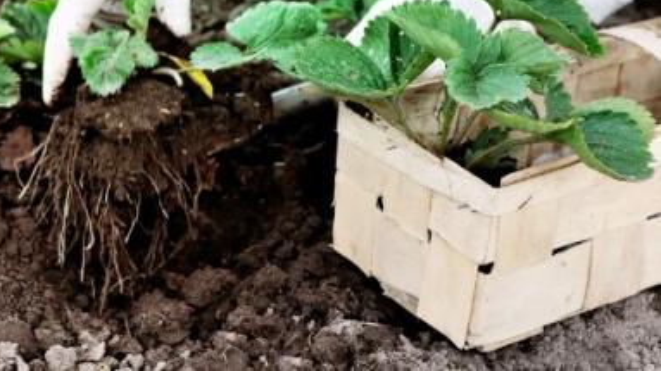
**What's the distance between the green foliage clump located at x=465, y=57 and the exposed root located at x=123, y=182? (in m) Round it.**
0.3 meters

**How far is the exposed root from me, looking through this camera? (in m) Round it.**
1.4 meters

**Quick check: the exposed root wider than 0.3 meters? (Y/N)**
N

